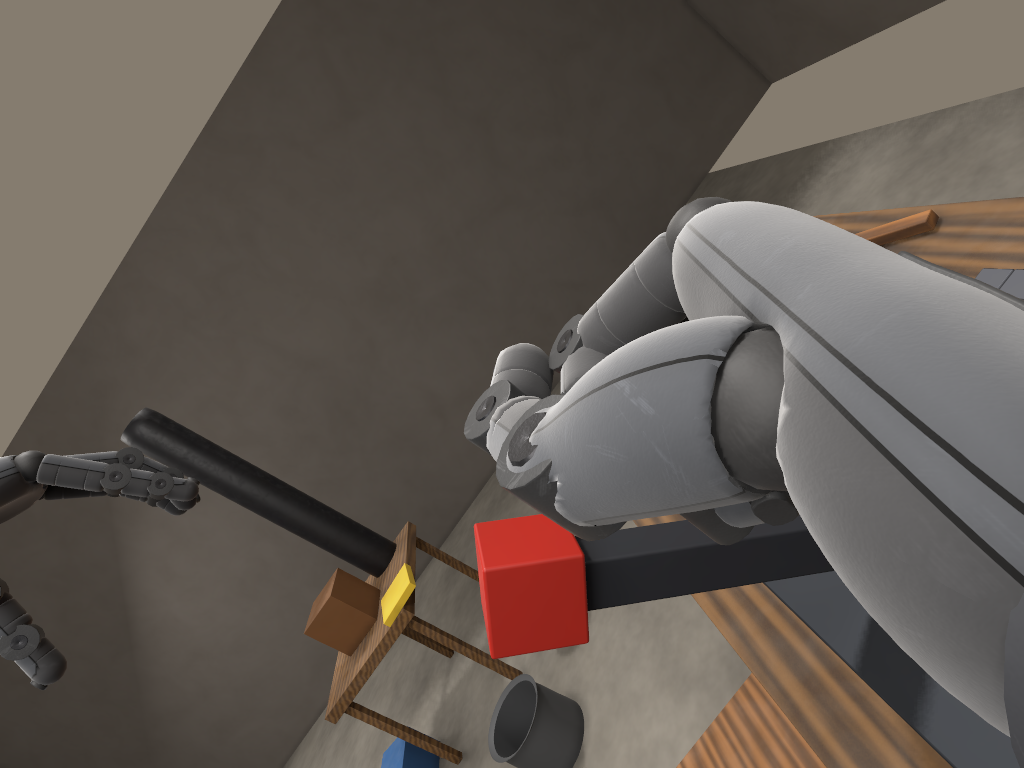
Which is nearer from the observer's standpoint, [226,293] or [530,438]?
[530,438]

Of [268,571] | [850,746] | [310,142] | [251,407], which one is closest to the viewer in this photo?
[850,746]

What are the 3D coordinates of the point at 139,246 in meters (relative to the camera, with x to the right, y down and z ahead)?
(-2.250, -0.830, 3.545)

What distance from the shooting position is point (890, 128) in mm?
2400

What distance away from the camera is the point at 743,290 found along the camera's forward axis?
9.3 centimetres

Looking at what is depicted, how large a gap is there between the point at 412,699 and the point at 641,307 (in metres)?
3.549

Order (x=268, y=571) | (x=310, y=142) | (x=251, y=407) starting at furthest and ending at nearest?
(x=268, y=571), (x=251, y=407), (x=310, y=142)

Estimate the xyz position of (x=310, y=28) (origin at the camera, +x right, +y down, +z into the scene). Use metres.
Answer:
(-1.177, -2.076, 3.429)

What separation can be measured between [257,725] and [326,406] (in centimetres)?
251.3

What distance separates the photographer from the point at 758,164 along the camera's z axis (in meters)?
3.329

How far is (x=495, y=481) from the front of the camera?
406.6 centimetres

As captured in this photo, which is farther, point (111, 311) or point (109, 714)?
point (109, 714)

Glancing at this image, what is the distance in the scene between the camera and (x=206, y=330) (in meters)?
3.705

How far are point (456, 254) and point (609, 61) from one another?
5.083ft

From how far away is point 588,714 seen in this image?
76.53 inches

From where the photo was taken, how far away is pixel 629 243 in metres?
3.986

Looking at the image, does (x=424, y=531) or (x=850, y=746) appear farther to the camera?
(x=424, y=531)

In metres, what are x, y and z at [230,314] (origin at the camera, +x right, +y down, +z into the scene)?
(-1.777, -0.439, 3.706)

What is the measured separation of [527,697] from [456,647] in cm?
36.7

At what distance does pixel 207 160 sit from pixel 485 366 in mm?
2101

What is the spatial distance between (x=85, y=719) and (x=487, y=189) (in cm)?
462.9

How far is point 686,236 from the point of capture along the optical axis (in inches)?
4.66

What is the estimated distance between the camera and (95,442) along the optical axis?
375.3cm
